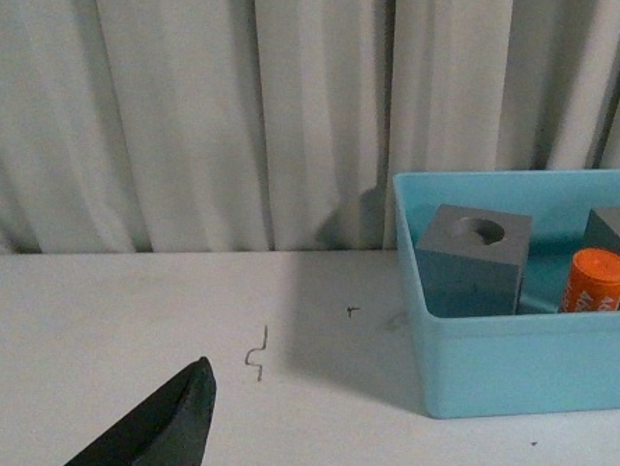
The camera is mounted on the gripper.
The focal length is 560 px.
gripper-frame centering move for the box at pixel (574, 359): 12.8 centimeters right / 19.1 centimeters down.
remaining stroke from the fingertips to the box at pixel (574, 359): 22.0 centimeters.
